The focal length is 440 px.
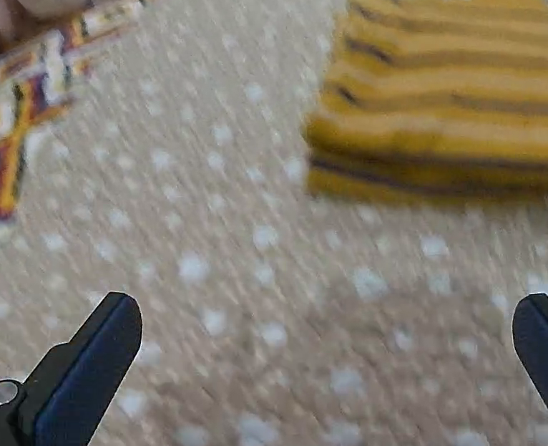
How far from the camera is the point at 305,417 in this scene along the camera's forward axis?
18.1 centimetres

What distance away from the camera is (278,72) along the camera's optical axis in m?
0.362

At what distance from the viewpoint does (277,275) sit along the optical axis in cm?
23.5

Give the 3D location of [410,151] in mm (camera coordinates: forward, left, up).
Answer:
(233, -75, 39)

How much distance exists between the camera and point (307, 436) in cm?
17.6

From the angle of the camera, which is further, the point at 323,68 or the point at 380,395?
the point at 323,68

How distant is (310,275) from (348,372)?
0.192 ft

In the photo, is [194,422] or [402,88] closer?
[194,422]

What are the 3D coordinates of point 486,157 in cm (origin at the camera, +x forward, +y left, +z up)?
(22.0, -11.6, 3.4)

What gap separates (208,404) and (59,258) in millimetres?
128

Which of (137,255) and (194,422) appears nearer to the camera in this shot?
(194,422)

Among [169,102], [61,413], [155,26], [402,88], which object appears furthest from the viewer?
[155,26]

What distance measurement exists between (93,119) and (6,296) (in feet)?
0.566

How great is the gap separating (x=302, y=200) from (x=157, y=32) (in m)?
0.284

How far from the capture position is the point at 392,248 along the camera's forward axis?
0.239m

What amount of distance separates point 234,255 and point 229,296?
2.7 centimetres

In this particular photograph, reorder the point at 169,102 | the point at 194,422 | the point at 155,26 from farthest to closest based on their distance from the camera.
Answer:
the point at 155,26, the point at 169,102, the point at 194,422

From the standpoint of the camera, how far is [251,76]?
0.360 metres

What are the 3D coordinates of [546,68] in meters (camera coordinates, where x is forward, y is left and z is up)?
(0.234, -0.176, 0.098)

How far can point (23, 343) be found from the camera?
0.661ft

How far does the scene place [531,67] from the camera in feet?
0.777

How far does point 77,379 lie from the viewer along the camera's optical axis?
83mm

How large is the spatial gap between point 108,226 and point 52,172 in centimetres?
8.1
